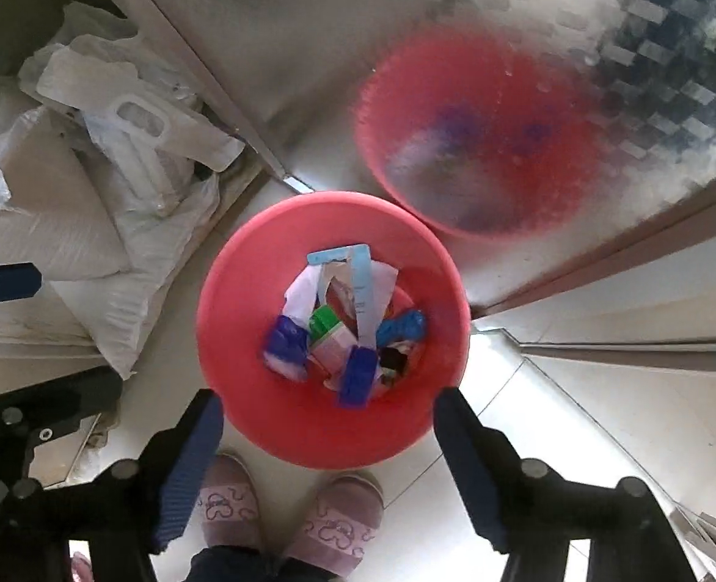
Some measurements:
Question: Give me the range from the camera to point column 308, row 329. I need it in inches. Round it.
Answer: Somewhere near 14 inches.

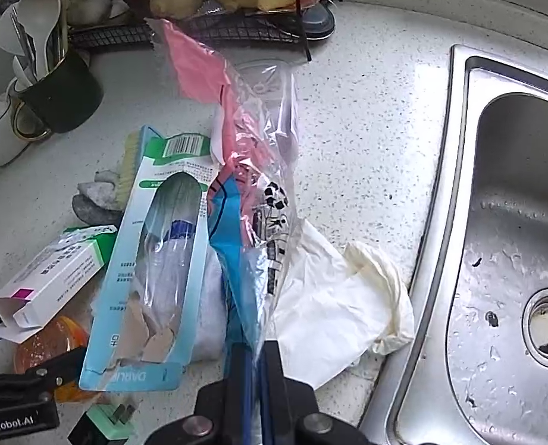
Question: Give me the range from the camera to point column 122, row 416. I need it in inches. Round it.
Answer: Somewhere near 8 inches.

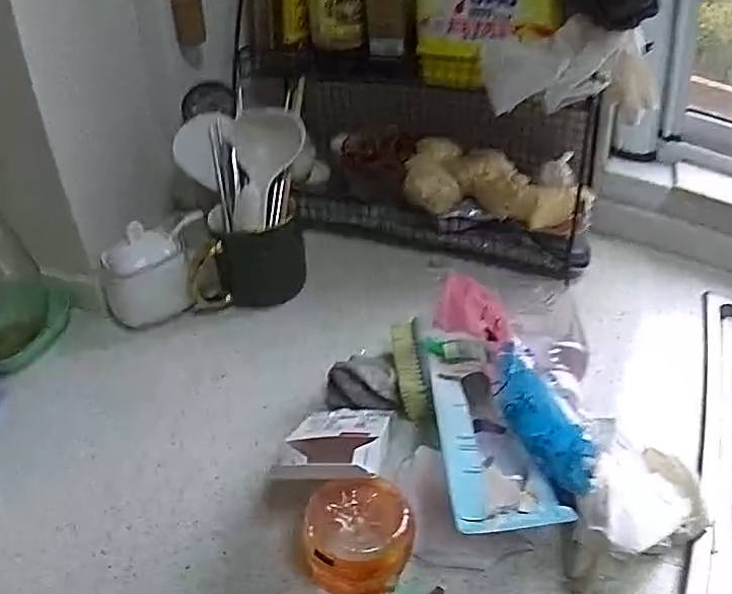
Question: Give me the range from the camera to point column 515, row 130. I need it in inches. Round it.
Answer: Somewhere near 26 inches.

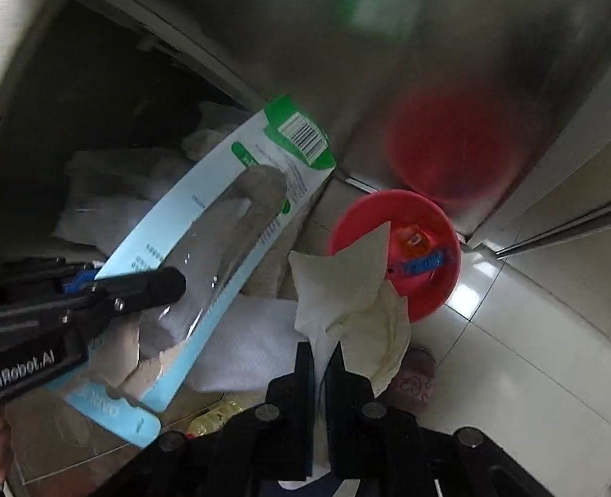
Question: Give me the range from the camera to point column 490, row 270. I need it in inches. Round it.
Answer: Somewhere near 24 inches.

